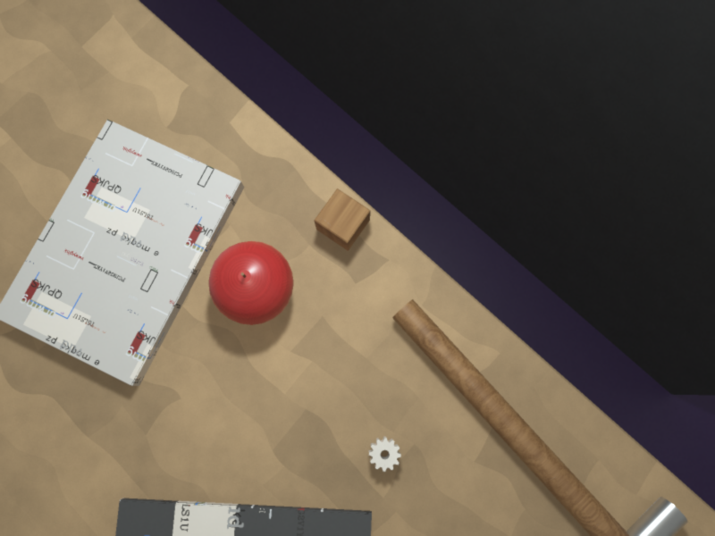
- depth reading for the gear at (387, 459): 544mm
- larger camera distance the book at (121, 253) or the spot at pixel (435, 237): the spot at pixel (435, 237)
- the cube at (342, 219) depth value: 566mm
